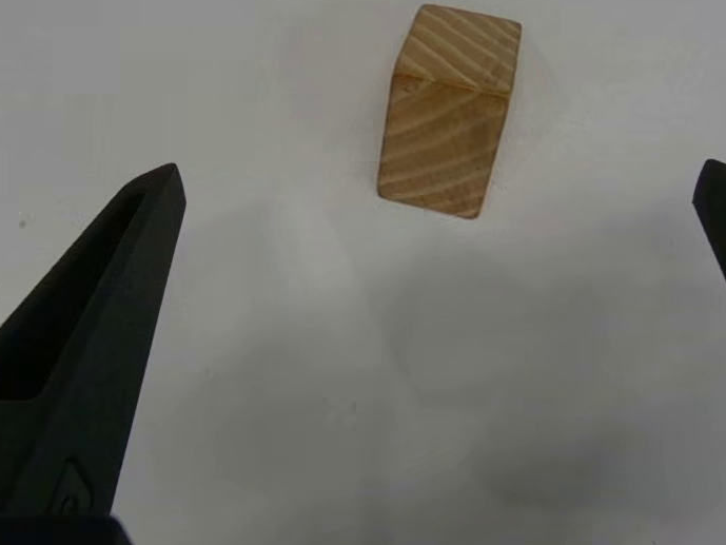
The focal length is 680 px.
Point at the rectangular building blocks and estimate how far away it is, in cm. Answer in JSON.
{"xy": [450, 110], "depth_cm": 14.0}
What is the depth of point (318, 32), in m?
0.16
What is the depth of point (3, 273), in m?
0.16
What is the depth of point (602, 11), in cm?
15.9
